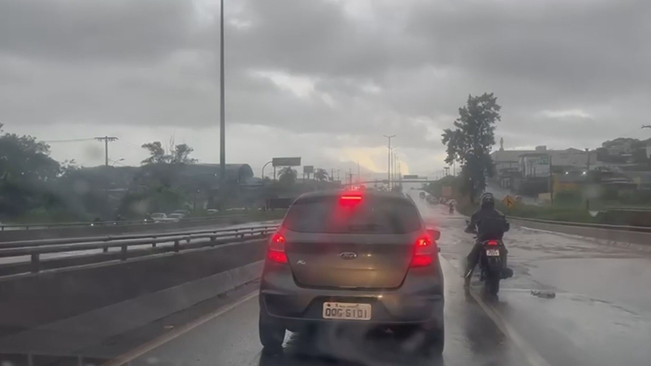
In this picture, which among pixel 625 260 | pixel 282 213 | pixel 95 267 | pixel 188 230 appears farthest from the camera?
pixel 282 213

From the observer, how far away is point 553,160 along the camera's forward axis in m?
43.0

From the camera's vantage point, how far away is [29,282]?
770 cm

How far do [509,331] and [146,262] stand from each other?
5.12m

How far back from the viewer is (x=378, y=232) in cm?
745

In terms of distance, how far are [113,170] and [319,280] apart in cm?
3581

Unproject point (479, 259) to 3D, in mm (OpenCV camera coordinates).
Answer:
(2818, 1411, 14073)

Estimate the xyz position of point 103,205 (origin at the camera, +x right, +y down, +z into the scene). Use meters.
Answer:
(-9.21, 0.92, 31.68)

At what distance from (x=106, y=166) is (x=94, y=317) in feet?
114

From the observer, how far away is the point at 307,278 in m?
7.44

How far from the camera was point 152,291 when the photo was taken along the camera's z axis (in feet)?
35.9

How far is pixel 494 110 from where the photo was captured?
45525mm

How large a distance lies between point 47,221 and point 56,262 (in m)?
14.1

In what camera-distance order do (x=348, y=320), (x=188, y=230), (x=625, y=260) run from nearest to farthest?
(x=348, y=320) < (x=625, y=260) < (x=188, y=230)

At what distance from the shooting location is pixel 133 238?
1366 centimetres

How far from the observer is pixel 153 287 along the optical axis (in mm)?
11012

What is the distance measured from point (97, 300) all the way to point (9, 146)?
38.6 ft

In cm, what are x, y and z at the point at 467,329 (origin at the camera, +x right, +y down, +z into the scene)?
(187, 193, 1009)

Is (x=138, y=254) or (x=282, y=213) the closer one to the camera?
(x=138, y=254)

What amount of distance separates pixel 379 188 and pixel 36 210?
53.3 ft

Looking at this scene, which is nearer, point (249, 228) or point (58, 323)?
point (58, 323)

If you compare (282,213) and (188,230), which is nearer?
(188,230)

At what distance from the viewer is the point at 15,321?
731 centimetres
